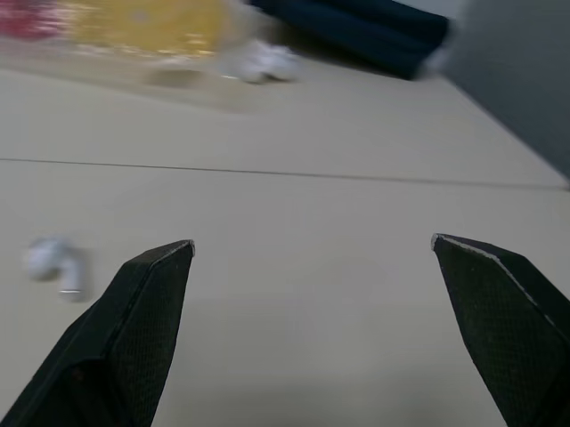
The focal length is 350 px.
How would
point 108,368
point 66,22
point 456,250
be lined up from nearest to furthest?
point 108,368, point 456,250, point 66,22

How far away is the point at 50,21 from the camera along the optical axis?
32.8cm

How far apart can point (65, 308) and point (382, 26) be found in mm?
403

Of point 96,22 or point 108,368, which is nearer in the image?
point 108,368

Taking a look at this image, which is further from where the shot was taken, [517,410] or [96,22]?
[96,22]

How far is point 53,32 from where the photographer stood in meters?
0.331

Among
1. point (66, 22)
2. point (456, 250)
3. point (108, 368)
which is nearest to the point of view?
point (108, 368)

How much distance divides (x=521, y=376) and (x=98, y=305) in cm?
8.2

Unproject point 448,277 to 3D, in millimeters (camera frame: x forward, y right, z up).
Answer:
(95, 45, -18)

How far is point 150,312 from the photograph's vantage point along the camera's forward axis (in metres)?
0.070

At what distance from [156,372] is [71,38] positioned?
0.380 m

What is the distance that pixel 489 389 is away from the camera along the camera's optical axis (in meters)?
0.076

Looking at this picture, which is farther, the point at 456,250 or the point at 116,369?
the point at 456,250

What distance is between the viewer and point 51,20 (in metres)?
0.327

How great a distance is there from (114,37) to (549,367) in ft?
1.316

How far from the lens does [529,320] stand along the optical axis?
6.4cm

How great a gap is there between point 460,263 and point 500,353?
0.077 feet

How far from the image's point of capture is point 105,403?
0.193ft

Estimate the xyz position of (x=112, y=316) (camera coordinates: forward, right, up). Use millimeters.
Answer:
(62, -31, -19)

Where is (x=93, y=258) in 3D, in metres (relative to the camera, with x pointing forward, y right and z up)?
(0.155, -0.088, -0.020)

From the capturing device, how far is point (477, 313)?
8.0 cm

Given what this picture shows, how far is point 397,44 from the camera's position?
0.400 m
